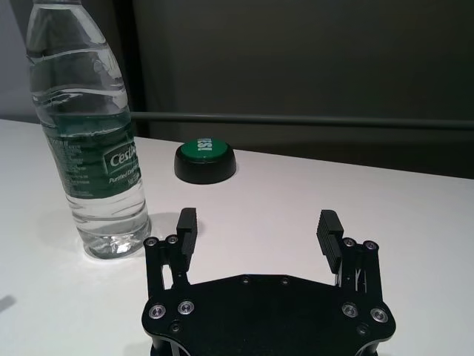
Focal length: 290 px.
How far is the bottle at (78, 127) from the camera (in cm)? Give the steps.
Physical span ≈ 6.1 cm
Edge pixels: (46, 137), (129, 113)
Apparent span = √((129 - 46)² + (137 - 113)²) = 86 px
Depth = focal length · physical span / apparent span = 290 · 6.1 / 86 = 20.6 cm
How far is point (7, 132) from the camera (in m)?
0.544
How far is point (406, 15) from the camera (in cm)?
73.9
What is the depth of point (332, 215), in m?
0.166
